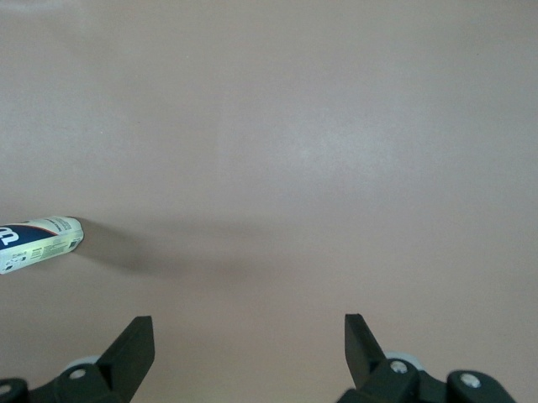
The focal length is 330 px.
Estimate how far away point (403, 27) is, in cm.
59.7
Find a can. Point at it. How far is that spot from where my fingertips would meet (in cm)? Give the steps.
Where the fingertips would meet: at (249, 321), depth: about 16.4 cm
Can: at (29, 243), depth: about 51.0 cm
Ahead = object depth - fingertip depth = 51.0 - 16.4 = 34.6 cm
Right of the fingertips: about -37.2 cm
Down from the fingertips: about 0.4 cm
Total distance = sqrt(ahead^2 + right^2 + down^2) = sqrt(34.6^2 + (-37.2)^2 + 0.4^2) = 50.8 cm
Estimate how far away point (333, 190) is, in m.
0.625
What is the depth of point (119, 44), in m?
0.620
